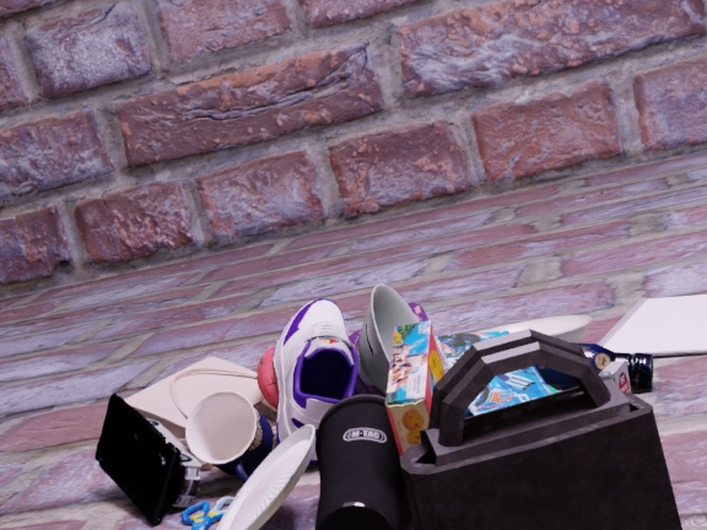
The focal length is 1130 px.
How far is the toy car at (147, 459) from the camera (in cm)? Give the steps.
Opposite edges: (106, 407), (188, 503)
Real size parallel to the image plane ≈ 14.7 cm
Size in pixels = √((188 − 106)² + (503 − 407)²) = 126 px
Depth = focal length × real size ÷ size in pixels = 1130 × 14.7 ÷ 126 = 131.8 cm
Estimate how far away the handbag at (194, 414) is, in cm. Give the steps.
Opposite edges: (143, 388), (250, 475)
Real size parallel to the image plane ≈ 17.6 cm
Size in pixels = √((250 − 143)² + (475 − 388)²) = 138 px
Depth = focal length × real size ÷ size in pixels = 1130 × 17.6 ÷ 138 = 144.1 cm
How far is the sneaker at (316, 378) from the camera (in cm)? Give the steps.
Opposite edges: (311, 302), (317, 427)
Real size parallel to the image plane ≈ 14.8 cm
Size in pixels = √((317 − 311)² + (427 − 302)²) = 125 px
Depth = focal length × real size ÷ size in pixels = 1130 × 14.8 ÷ 125 = 133.8 cm
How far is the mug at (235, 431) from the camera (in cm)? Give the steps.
Opposite edges: (196, 406), (261, 462)
Real size parallel to the image plane ≈ 9.9 cm
Size in pixels = √((261 − 196)² + (462 − 406)²) = 86 px
Depth = focal length × real size ÷ size in pixels = 1130 × 9.9 ÷ 86 = 130.1 cm
